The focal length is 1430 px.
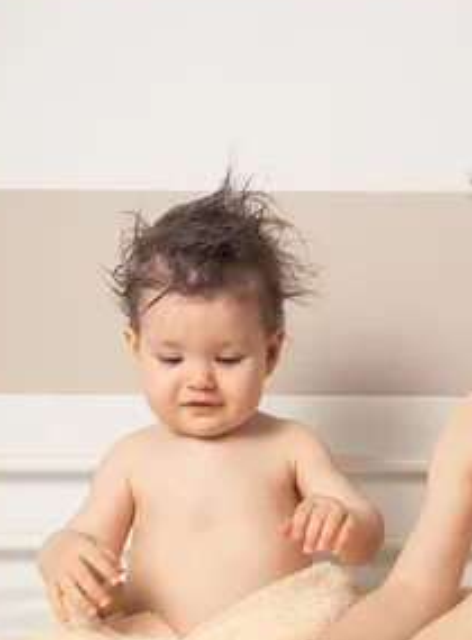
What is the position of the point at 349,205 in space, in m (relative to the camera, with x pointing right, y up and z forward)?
(0.16, 0.16, 1.97)

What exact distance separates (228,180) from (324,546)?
1.74ft

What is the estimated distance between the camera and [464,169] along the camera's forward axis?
1.96 meters

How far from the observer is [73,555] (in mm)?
1462

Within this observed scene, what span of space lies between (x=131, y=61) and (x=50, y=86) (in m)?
0.12

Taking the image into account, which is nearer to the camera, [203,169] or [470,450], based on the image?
[470,450]

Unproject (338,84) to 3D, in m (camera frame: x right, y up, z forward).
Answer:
(0.14, 0.32, 1.97)

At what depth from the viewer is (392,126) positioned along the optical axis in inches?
77.2

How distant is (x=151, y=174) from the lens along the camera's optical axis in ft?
6.56

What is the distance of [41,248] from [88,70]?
252 millimetres

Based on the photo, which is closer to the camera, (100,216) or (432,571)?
(432,571)

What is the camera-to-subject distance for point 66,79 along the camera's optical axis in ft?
6.58

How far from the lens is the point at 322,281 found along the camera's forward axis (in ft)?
6.50

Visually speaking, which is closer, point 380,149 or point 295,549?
point 295,549

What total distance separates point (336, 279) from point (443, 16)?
38 centimetres

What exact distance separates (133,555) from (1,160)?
2.22ft

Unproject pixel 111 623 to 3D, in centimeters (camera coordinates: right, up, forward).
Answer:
(-13, -32, 152)

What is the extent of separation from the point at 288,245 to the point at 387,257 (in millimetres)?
137

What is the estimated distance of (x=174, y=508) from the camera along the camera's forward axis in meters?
1.58

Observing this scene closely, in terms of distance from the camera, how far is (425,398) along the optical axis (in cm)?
197

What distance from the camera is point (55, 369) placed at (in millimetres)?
2029
